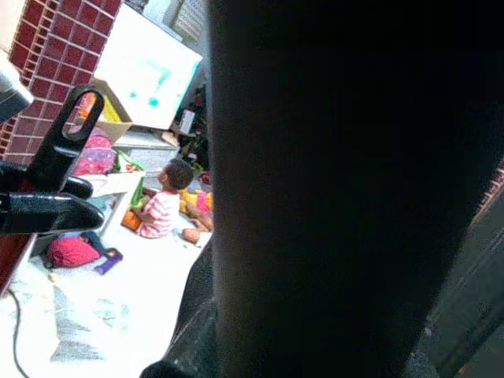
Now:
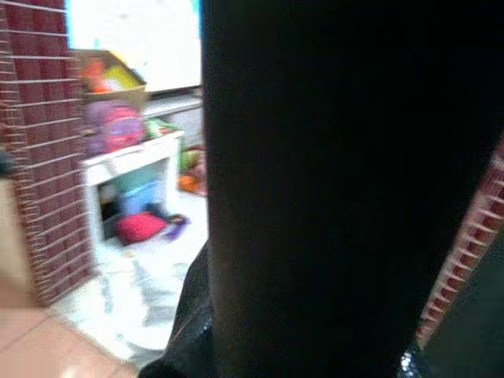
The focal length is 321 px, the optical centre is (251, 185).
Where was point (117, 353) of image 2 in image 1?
out of view
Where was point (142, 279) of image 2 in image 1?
[60, 309]
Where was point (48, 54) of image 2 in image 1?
[68, 83]
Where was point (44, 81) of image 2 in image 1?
[54, 103]
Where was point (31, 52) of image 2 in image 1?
[56, 78]
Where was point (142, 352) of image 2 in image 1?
out of view
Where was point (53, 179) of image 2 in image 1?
hidden
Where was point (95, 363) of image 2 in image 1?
out of view
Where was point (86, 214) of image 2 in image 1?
hidden
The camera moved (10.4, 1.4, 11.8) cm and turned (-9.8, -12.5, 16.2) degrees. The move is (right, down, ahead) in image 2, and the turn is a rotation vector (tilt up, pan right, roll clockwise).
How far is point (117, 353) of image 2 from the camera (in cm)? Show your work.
Match in image 1: out of view, so can't triangulate
Depth: about 87.4 cm
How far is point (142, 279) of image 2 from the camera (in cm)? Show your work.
Match in image 1: (60, 309)
Lens distortion: small
With the camera's turn undone = (60, 309) rotated by (9.8, 12.5, -16.2) degrees = (180, 274)
Shift in x = 180 - 142 = 38 px
Pixels from centre = 180 - 251 = -71 px
Depth = (focal length * move right - pixels from centre * move ahead) / shift = (321 * 10.4 - (-71) * 11.8) / 38 = (3338.4 - (-837.8)) / 38 = 4176.2 / 38 = 109.9 cm
